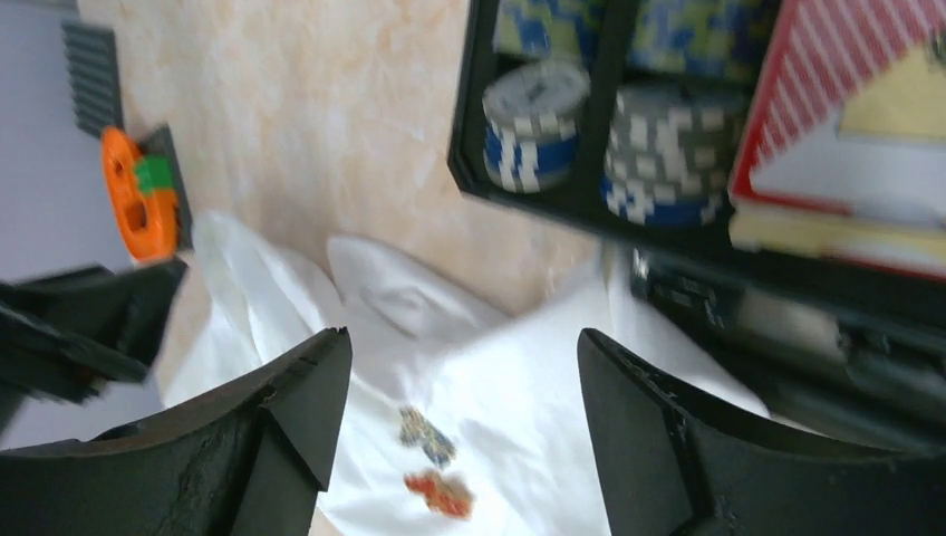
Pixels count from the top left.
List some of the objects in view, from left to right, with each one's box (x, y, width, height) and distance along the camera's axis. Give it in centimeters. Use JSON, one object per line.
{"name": "orange and green object", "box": [102, 127, 76, 134], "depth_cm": 49.2}
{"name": "white cloth", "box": [165, 214, 599, 322], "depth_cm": 23.0}
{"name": "poker chip stack", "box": [483, 60, 107, 133], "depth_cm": 16.9}
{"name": "poker chip stack", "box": [493, 0, 114, 66], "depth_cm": 15.7}
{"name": "poker chip stack", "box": [601, 84, 148, 143], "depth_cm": 13.8}
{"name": "poker chip stack", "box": [627, 0, 154, 84], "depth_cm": 12.5}
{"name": "red playing card box", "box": [731, 0, 215, 228], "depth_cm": 10.4}

